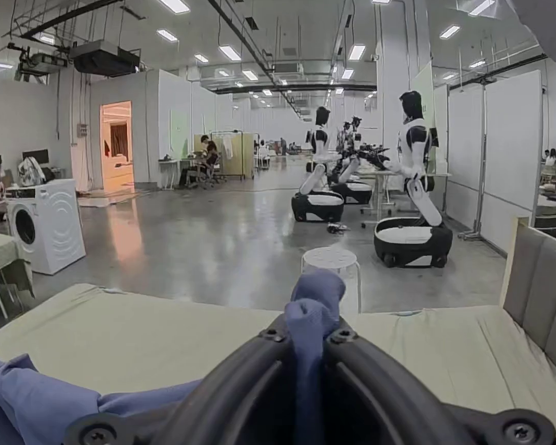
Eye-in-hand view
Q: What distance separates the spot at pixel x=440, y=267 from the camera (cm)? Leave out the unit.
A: 236
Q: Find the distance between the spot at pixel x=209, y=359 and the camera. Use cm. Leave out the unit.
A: 84
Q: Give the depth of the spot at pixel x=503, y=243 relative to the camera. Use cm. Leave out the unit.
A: 236
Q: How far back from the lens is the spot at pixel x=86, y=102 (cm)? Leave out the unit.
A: 665
